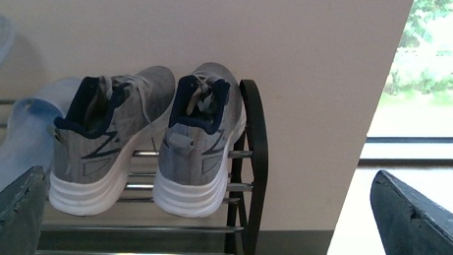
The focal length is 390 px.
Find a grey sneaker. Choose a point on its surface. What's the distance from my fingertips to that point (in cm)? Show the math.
Where the fingertips would meet: pixel (207, 180), depth ≈ 10.0 cm
Grey sneaker: pixel (116, 112), depth ≈ 44.2 cm
Ahead = object depth − fingertip depth = 44.2 − 10.0 = 34.2 cm
Right of the fingertips ≈ -7.6 cm
Down from the fingertips ≈ 0.0 cm
Total distance = √(ahead² + right² + down²) = √(34.2² + (-7.6)² + 0.0²) = 35.0 cm
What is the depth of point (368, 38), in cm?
60.2
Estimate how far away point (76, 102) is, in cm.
44.7
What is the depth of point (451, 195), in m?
1.174
